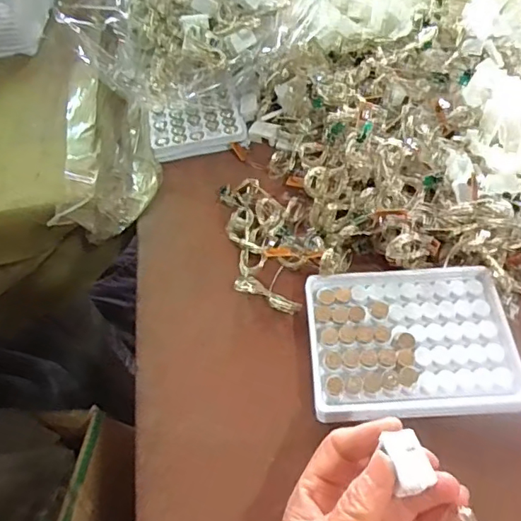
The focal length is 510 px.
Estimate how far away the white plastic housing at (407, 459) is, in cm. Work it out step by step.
Edges: (396, 430), (419, 494)
Physical span: about 3.3 cm
Apparent span = sqrt((419 - 396)^2 + (494 - 430)^2) = 68 px
Depth = focal length * physical span / apparent span = 510 * 3.3 / 68 = 24.8 cm
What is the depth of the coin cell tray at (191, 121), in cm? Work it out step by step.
Edges: (150, 144), (242, 116)
Physical span: about 9.4 cm
Apparent span = sqrt((242 - 150)^2 + (144 - 116)^2) = 96 px
Depth = focal length * physical span / apparent span = 510 * 9.4 / 96 = 49.9 cm
